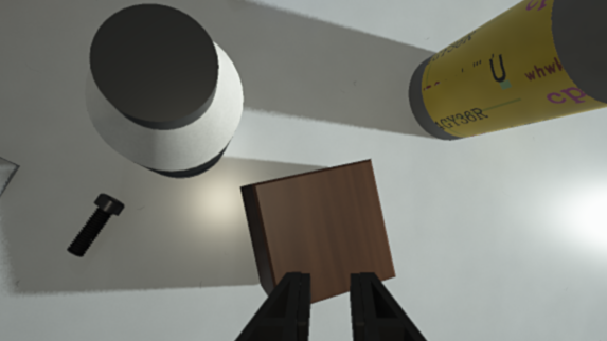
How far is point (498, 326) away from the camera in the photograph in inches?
9.49

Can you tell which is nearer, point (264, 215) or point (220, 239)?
point (264, 215)

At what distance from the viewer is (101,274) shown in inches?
7.30

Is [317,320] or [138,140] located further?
[317,320]

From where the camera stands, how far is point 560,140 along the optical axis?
0.26 metres

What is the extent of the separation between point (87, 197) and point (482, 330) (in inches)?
9.51

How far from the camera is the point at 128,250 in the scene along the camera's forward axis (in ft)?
0.62

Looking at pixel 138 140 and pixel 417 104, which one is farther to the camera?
pixel 417 104

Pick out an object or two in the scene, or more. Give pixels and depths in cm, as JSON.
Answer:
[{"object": "bottle", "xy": [162, 90], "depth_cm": 9.6}, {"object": "block", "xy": [319, 228], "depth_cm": 15.8}, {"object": "bolt", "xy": [95, 223], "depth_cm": 17.8}]

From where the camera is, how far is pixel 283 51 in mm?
216

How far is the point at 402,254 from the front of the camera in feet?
0.74

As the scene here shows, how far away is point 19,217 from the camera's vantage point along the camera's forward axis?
179 millimetres

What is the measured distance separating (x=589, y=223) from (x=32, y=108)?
0.35 meters

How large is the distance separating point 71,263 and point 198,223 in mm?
59

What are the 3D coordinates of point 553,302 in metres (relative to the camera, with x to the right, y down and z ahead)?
(0.172, 0.090, 0.254)

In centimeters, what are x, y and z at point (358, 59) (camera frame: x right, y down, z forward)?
(3.3, -6.7, 22.7)

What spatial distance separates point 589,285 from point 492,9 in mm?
207

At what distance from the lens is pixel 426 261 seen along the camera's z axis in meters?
0.23
